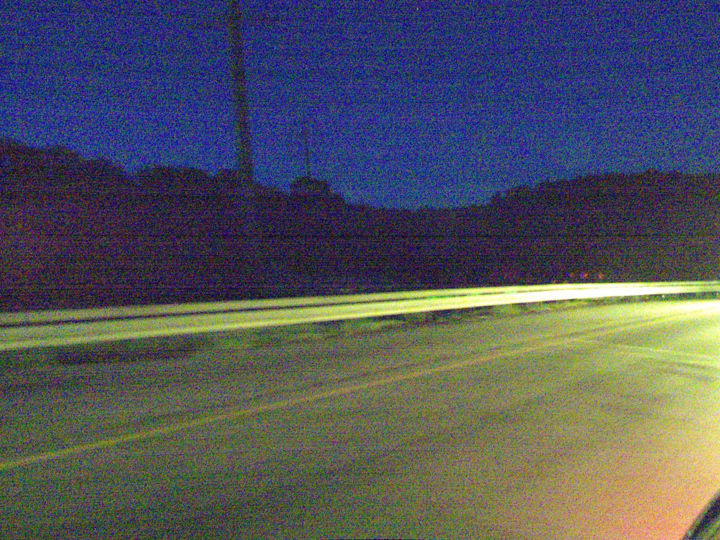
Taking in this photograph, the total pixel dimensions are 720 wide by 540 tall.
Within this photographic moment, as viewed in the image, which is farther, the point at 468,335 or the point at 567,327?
the point at 567,327

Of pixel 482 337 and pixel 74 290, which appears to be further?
pixel 74 290

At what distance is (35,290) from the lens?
37.1 m

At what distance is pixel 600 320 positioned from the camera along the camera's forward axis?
12.4 m

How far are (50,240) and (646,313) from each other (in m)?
88.8

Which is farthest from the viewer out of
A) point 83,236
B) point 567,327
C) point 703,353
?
point 83,236

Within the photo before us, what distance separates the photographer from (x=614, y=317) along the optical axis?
13036 millimetres

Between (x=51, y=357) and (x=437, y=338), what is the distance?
274 inches

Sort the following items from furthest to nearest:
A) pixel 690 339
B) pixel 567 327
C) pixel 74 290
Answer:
pixel 74 290
pixel 567 327
pixel 690 339

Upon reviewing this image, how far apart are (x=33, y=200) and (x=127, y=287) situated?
155 ft

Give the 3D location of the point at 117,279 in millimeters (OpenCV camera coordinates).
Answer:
(-23296, 863, 44098)

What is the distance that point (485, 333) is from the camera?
10.1 meters

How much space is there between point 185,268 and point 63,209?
4627 cm

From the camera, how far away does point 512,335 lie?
386 inches

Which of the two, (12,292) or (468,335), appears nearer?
(468,335)

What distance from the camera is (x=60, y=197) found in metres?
75.9

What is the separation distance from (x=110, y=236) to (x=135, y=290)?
142ft

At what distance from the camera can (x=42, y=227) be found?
253ft

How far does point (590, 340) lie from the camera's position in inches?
358

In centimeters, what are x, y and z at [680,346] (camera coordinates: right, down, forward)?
(614, 140, 831)

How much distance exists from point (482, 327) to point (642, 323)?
446 centimetres

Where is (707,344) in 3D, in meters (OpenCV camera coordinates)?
(6.80, 1.39, 8.47)

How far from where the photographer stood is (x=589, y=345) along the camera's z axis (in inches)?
335
